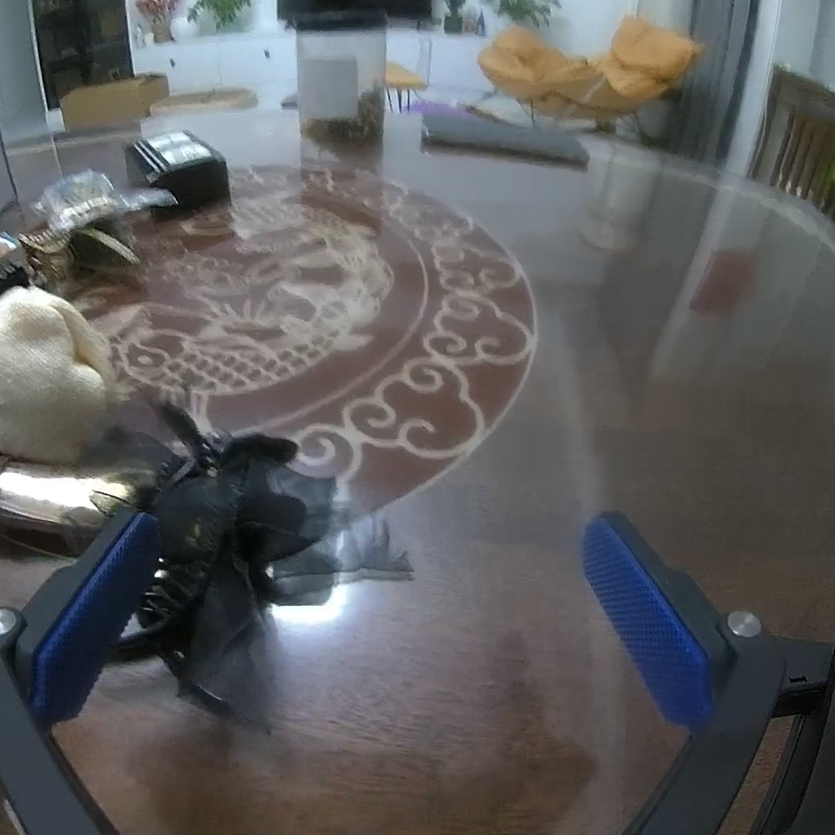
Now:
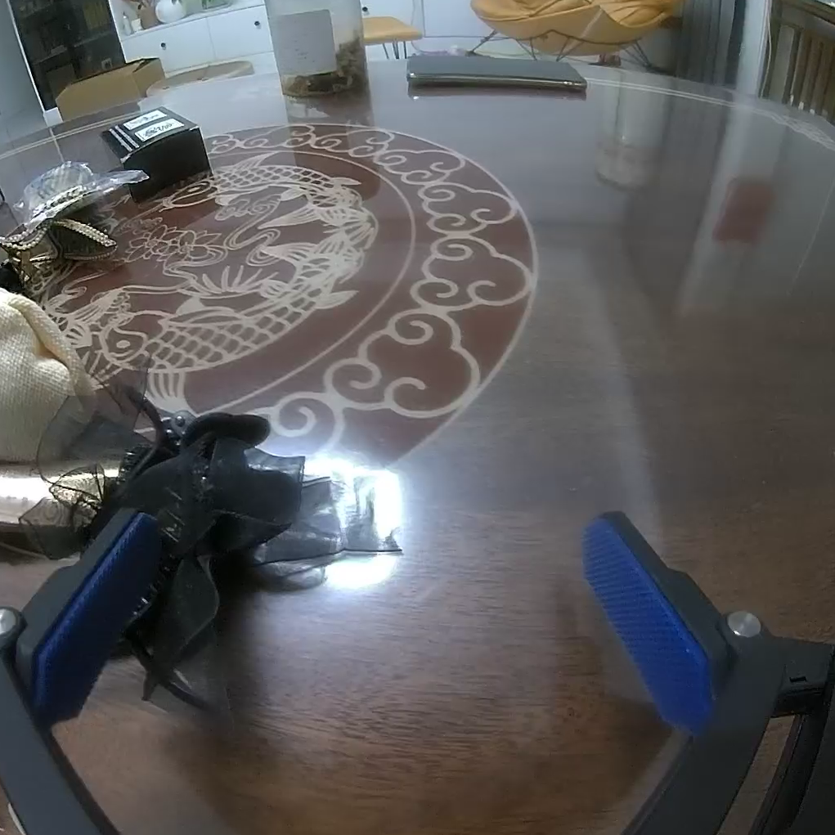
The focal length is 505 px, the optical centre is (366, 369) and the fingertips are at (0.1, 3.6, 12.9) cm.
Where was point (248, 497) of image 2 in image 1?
[281, 513]
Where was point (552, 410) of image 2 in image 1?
[548, 459]
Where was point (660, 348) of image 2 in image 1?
[639, 409]
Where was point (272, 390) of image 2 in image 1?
[294, 420]
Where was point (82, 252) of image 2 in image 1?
[101, 263]
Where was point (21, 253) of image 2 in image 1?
[43, 256]
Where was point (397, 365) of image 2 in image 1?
[410, 409]
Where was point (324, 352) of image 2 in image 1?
[342, 390]
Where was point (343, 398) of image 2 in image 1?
[361, 434]
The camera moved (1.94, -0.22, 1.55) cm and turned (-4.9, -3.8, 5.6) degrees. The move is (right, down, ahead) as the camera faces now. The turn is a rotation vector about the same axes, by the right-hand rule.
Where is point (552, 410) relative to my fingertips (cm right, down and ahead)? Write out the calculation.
Same point in image 1: (548, 459)
Lens distortion: too large to triangulate
Depth by eye: about 15.5 cm
Right of the camera: about 6.0 cm
Down from the camera: about 1.4 cm
From the fingertips = (right, down, depth) - fingertips = (6.0, 1.4, 15.5) - (0.1, 3.6, 12.9) = (5.9, -2.2, 2.6) cm
Between the fingers? no
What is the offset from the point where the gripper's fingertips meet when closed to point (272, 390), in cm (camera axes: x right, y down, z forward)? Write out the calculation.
Same point in image 1: (294, 420)
Lens distortion: small
Without the rotation = (294, 420) rotated by (4.9, 3.8, -5.6) degrees = (331, 382)
Parallax in x = 331 - 272 = 59 px
Pixels from centre = 331 - 366 = -35 px
Depth = (focal length * move right - pixels from centre * move ahead) / parallax = (505 * 1.94 - (-35) * 1.55) / 59 = (979.7 - (-54.25)) / 59 = 1033.95 / 59 = 17.5 cm
Right of the camera = (x - centre x) * depth / focal length = (272 - 366) * 17.5 / 505 = -3.3 cm
Down from the camera = (y - centre y) * depth / focal length = (390 - 369) * 17.5 / 505 = 0.7 cm
From the fingertips = (right, down, depth) - fingertips = (-3.3, 0.7, 17.5) - (0.1, 3.6, 12.9) = (-3.4, -2.9, 4.6) cm
Between the fingers? no
